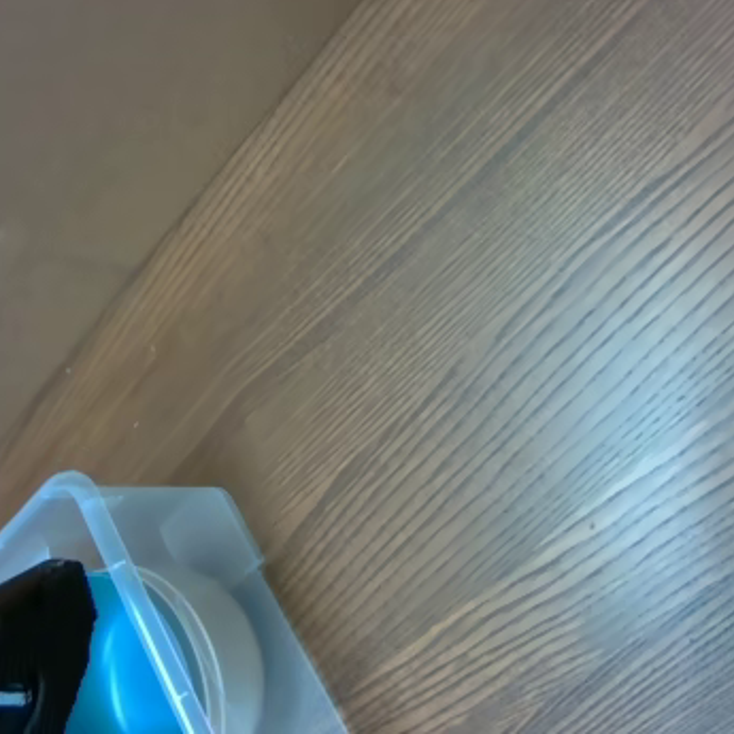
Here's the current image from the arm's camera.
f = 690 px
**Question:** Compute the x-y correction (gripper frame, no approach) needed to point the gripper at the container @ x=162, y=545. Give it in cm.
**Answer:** Left by 17.6 cm; down by 25.7 cm

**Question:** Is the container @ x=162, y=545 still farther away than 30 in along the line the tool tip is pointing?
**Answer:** No

